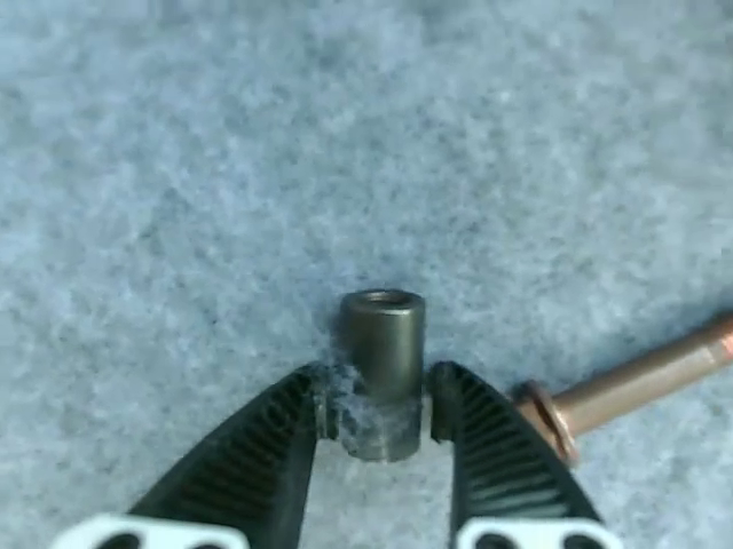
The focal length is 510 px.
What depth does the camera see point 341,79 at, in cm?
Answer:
about 10.5 cm
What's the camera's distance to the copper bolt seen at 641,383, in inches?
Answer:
about 4.3 in
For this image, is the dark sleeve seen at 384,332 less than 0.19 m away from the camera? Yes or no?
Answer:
yes
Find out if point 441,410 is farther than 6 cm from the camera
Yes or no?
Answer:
yes
